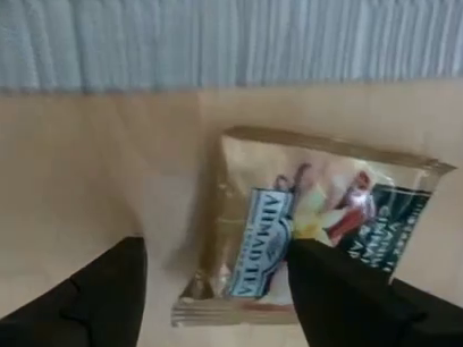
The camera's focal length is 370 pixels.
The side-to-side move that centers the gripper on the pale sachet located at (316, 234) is 2.5 centimeters to the right.
